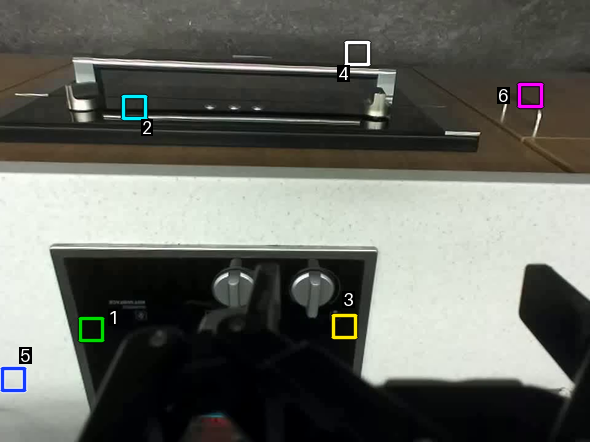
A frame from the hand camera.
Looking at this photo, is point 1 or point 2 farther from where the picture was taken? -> point 2
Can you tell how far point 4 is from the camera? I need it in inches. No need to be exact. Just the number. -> 44
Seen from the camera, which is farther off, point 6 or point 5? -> point 6
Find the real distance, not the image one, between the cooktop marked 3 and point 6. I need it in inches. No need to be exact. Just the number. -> 24
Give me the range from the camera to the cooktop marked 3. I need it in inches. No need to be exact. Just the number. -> 18
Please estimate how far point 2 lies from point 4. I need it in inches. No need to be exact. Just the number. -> 27
